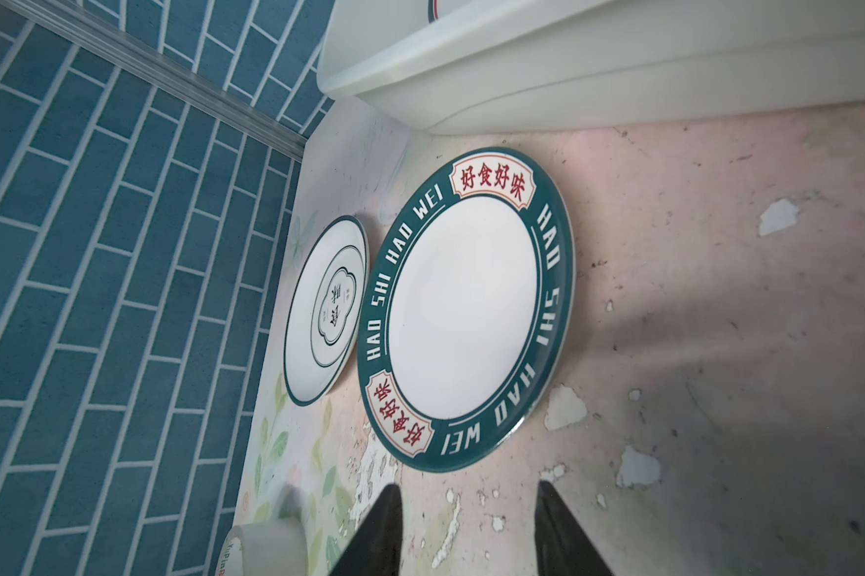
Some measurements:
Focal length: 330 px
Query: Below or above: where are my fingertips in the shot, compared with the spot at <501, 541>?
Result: Above.
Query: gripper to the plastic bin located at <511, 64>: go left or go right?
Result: Right.
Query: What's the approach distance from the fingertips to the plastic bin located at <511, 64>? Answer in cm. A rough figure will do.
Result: Around 10cm.
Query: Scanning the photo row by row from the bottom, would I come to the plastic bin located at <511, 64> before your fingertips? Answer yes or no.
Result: No.
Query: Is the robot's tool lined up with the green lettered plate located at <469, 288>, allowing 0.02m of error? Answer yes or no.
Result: Yes.
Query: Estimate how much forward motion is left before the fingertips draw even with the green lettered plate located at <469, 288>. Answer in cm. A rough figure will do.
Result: Around 13cm.
